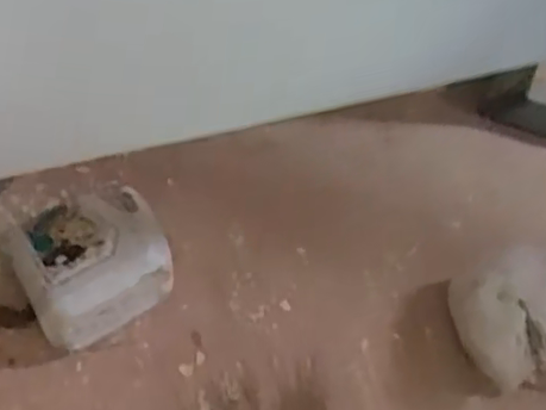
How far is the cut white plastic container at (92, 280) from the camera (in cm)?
79.2
